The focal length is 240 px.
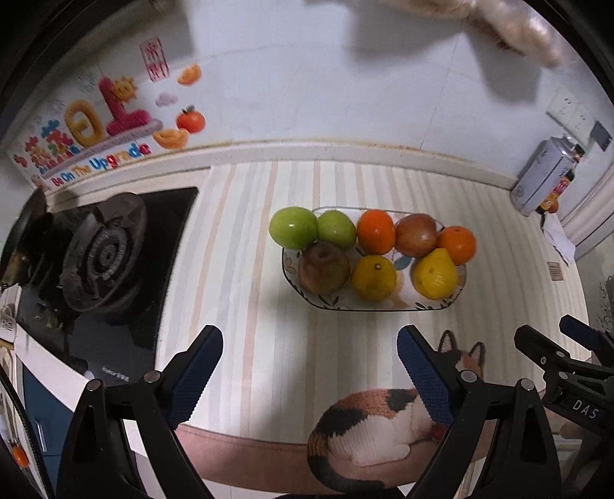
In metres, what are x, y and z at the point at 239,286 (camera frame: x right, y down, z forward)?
(-0.099, 0.036, 0.325)

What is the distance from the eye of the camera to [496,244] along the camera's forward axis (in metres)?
0.357

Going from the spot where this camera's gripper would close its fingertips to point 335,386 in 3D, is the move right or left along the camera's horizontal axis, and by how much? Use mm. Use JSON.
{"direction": "right", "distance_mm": 34}

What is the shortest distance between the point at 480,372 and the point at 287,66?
1.807ft

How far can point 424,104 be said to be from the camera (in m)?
0.304

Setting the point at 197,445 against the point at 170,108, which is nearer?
the point at 197,445

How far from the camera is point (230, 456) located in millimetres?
218

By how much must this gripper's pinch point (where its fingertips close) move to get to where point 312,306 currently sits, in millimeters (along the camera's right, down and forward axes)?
(5, 27, 182)

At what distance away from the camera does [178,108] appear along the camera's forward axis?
31.2 centimetres

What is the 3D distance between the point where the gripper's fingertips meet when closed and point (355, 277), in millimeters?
161

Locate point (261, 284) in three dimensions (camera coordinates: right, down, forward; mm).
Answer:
(-68, 33, 327)

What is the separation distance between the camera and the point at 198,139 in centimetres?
38.5

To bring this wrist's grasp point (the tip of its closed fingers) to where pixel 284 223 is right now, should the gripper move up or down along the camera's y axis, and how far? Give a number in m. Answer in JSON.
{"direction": "up", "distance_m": 0.080}

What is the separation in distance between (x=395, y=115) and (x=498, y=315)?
0.390 m

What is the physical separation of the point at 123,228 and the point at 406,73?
56.0 centimetres

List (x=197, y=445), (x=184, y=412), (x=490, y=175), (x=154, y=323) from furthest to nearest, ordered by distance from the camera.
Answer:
(x=490, y=175) → (x=154, y=323) → (x=197, y=445) → (x=184, y=412)

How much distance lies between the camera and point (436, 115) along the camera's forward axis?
1.047 feet

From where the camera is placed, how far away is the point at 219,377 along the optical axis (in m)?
0.269

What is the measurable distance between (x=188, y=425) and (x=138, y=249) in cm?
28.2

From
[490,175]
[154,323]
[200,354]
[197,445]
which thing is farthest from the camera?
[490,175]

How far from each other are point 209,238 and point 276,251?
0.117 m

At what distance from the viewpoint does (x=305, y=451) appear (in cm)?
22.6

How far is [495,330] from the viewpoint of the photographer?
11.27 inches

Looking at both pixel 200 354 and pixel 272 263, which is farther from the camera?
pixel 272 263

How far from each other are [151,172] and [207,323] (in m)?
0.386

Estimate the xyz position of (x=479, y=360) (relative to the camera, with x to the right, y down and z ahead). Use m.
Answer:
(0.262, 0.153, 0.268)

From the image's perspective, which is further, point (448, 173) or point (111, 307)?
point (448, 173)
